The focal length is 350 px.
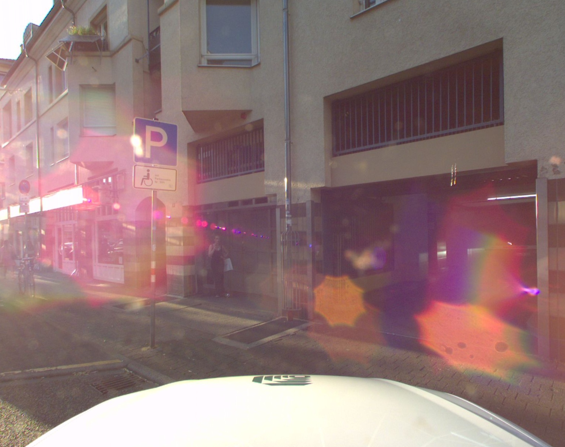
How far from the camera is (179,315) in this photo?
22.6 feet

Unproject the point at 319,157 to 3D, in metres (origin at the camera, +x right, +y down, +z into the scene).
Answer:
(0.63, -1.10, 6.17)

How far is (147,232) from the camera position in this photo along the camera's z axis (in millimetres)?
11104

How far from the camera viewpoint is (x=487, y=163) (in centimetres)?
465

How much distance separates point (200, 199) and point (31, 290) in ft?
18.1

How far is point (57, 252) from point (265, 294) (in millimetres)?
11722

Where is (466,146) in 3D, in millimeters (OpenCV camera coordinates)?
(2444, -1006, 4808)

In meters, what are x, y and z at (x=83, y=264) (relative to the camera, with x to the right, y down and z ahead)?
(-7.55, 1.54, 13.26)

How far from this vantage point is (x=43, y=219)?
54.1 feet

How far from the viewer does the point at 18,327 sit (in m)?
6.35

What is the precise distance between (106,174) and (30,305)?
17.9 feet

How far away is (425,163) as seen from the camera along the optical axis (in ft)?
17.0

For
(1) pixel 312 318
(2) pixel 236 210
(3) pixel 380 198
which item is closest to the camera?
(1) pixel 312 318

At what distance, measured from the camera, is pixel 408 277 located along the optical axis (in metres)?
9.96

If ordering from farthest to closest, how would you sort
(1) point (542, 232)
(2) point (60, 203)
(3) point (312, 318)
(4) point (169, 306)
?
(2) point (60, 203) > (4) point (169, 306) > (3) point (312, 318) > (1) point (542, 232)

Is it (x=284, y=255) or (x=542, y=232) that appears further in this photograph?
(x=284, y=255)

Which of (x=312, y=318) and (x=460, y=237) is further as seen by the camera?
(x=460, y=237)

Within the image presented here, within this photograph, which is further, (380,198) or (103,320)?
(380,198)

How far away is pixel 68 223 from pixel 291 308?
41.8 feet

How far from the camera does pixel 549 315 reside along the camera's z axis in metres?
4.02

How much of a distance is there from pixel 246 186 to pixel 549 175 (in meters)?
5.13

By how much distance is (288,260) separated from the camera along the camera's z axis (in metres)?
6.32

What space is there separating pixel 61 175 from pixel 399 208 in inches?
529
